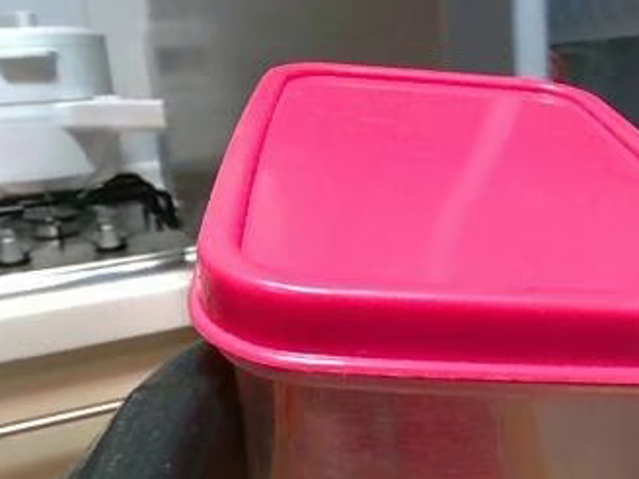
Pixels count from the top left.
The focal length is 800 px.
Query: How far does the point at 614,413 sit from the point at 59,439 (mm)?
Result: about 650 mm
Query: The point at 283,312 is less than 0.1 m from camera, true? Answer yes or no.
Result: yes
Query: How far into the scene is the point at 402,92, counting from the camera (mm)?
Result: about 146 mm
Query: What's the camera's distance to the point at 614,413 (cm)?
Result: about 7.8 cm
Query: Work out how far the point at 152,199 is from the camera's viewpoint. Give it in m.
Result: about 0.948 m
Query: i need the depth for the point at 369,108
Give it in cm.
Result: about 13.7 cm
